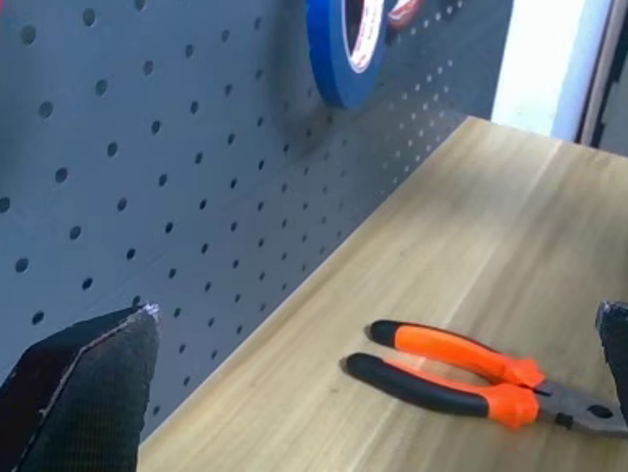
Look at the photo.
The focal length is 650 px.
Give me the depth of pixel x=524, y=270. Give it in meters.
0.456 meters
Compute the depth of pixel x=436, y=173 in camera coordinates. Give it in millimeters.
574 millimeters
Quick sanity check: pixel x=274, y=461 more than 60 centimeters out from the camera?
no
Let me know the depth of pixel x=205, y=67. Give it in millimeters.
270 millimeters
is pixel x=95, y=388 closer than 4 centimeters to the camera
no
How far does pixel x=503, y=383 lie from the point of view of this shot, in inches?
13.5 inches
